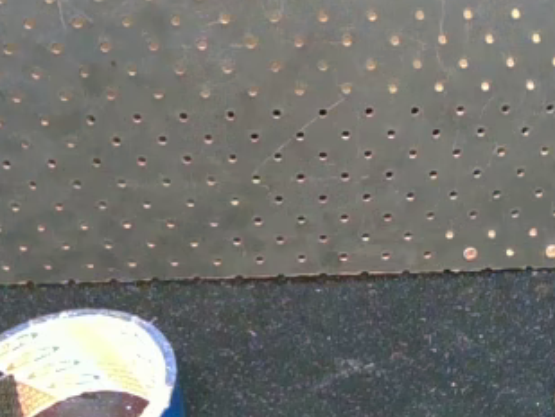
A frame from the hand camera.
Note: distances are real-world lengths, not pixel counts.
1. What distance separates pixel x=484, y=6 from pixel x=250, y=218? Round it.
Roughly 18 centimeters in a straight line.
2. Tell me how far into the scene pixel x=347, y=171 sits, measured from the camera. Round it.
The depth is 35 centimeters.
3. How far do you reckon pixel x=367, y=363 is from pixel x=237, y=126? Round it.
Roughly 15 centimeters.
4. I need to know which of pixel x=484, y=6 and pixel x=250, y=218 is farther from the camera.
The more distant is pixel x=250, y=218.
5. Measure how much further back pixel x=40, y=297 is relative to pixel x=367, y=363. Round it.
My estimate is 5 centimeters.
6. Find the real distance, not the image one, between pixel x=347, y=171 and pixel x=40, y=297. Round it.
Close to 21 centimeters.
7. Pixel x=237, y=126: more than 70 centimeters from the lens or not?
No
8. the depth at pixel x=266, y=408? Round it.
30 centimeters, roughly.
